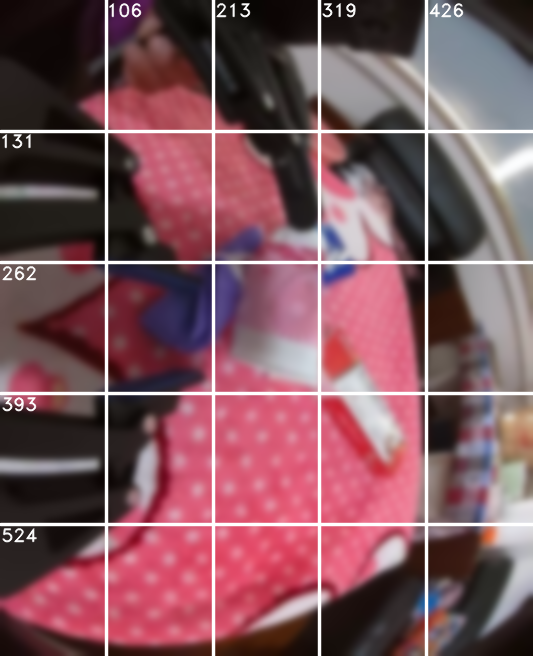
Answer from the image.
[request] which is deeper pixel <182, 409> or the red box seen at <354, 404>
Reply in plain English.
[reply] Probably the red box seen at <354, 404>.
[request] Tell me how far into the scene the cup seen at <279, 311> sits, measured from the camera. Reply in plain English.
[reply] Approximately 127 mm.
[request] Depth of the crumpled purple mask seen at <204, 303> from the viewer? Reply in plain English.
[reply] I'd say 123 mm.
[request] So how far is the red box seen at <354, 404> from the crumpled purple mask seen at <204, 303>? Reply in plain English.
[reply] My estimate is 121 mm.
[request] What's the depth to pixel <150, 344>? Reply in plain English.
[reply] 121 mm.
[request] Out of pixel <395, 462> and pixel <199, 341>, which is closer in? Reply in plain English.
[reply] It looks like pixel <199, 341> is nearer.
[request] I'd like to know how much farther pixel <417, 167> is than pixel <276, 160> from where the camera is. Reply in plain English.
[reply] Roughly 716 mm farther from the camera.
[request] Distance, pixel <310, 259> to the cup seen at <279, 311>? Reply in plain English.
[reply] Just about 34 mm.
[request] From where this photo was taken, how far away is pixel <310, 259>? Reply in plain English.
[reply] Estimated at 132 mm.
